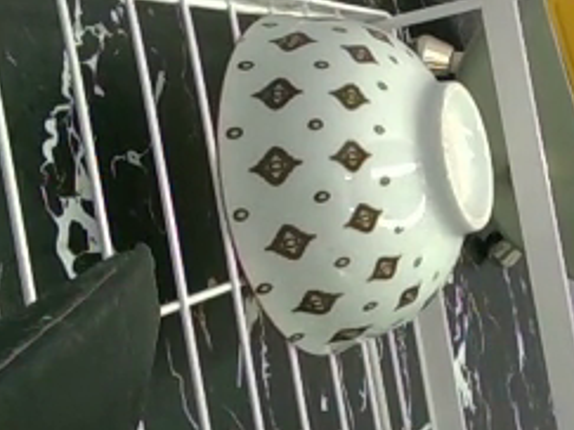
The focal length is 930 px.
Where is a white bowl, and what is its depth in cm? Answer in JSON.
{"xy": [353, 157], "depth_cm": 26.6}
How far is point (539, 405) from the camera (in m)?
0.686
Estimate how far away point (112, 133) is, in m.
0.301
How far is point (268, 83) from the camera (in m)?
0.274
